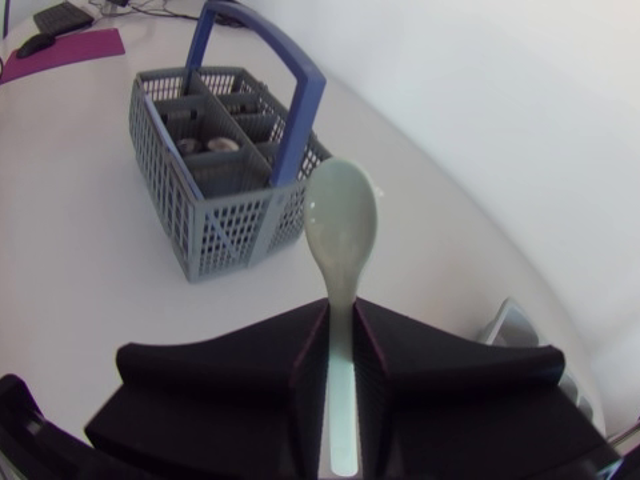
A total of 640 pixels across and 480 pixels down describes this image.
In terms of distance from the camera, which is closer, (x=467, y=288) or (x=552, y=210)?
(x=467, y=288)

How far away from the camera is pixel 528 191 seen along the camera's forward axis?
0.54 metres

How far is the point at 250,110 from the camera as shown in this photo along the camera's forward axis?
1.128ft

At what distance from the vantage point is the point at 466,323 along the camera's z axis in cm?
38.3

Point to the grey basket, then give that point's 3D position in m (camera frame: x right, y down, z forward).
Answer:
(210, 168), at (-0.095, -0.060, 0.243)

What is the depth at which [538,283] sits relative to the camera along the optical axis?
54.0cm

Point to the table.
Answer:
(51, 307)

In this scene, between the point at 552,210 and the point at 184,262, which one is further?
the point at 552,210

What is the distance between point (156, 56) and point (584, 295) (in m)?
1.14

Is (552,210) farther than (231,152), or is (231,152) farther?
(552,210)

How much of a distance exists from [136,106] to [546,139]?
2.322ft

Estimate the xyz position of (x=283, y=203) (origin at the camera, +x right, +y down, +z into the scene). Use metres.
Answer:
(-0.031, -0.031, 0.253)

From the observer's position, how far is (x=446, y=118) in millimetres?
626

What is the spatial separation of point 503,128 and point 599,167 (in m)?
0.24

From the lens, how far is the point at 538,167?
20.10 inches

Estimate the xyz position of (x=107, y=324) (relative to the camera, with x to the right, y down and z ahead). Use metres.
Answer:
(-0.192, 0.078, 0.216)

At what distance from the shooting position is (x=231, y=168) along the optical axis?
0.26 m

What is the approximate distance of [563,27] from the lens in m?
0.35

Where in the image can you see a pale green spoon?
[339,228]

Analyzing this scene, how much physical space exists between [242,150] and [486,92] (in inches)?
22.39
